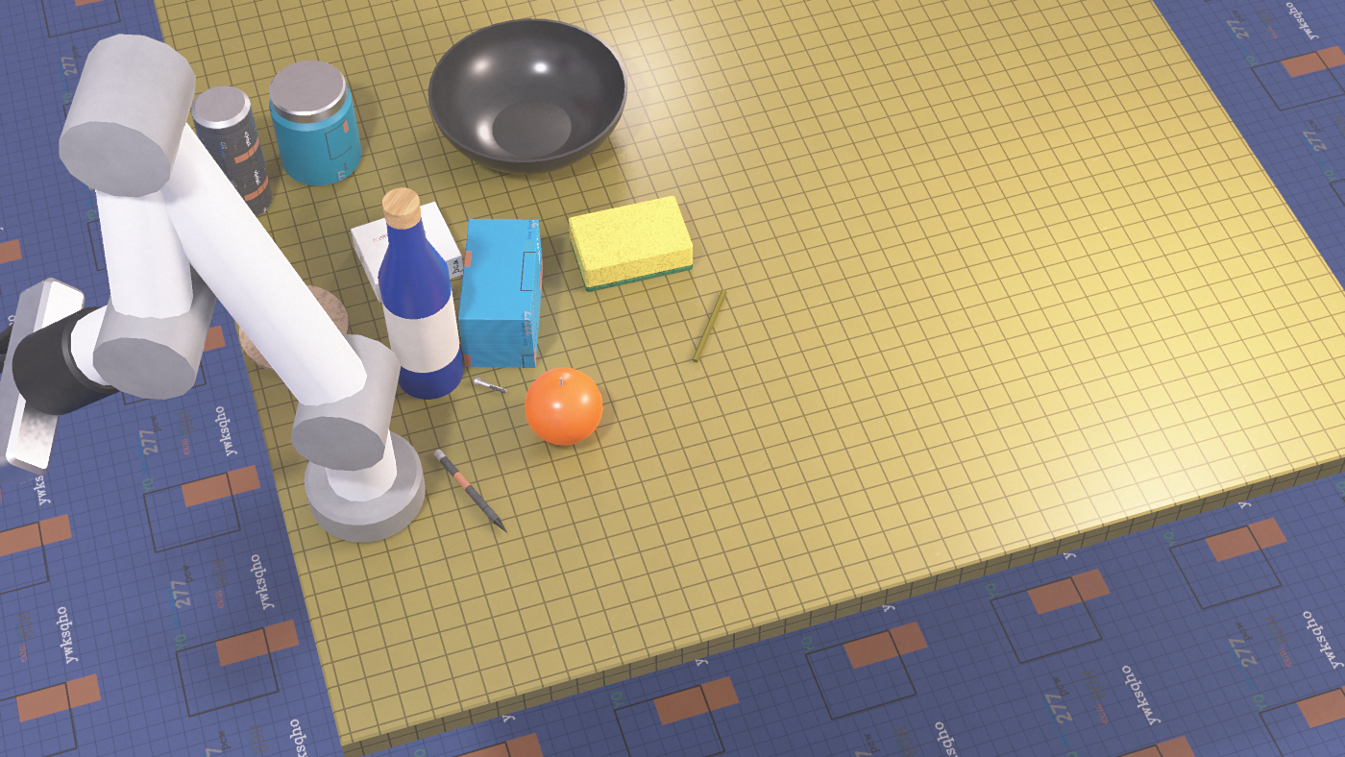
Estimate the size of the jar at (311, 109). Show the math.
Physical size ≈ 11.9 cm
Endpoints: (301, 61), (329, 184)
Size in pixels = √((329 − 301)² + (184 − 61)²) = 126 px
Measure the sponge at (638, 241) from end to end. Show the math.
Physical size ≈ 10.6 cm
Endpoints: (574, 256), (686, 231)
Size in pixels = √((686 − 574)² + (256 − 231)²) = 115 px
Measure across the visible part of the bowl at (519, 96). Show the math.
Physical size ≈ 19.1 cm
Endpoints: (428, 96), (626, 96)
Size in pixels = 626 − 428 = 198 px
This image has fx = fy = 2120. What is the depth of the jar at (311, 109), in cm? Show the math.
Depth = focal length × physical size ÷ size in pixels = 2120 × 11.9 ÷ 126 = 200.2 cm
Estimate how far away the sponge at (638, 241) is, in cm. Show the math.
Depth = focal length × physical size ÷ size in pixels = 2120 × 10.6 ÷ 115 = 195.4 cm
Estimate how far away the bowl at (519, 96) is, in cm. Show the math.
Depth = focal length × physical size ÷ size in pixels = 2120 × 19.1 ÷ 198 = 204.5 cm
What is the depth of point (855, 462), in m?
1.835
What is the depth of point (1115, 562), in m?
2.720
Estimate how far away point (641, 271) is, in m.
1.947
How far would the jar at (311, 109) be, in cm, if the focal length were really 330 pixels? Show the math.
Depth = focal length × physical size ÷ size in pixels = 330 × 11.9 ÷ 126 = 31.2 cm
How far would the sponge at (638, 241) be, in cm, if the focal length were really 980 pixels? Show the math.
Depth = focal length × physical size ÷ size in pixels = 980 × 10.6 ÷ 115 = 90.3 cm
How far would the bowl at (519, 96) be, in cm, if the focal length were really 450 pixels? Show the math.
Depth = focal length × physical size ÷ size in pixels = 450 × 19.1 ÷ 198 = 43.4 cm
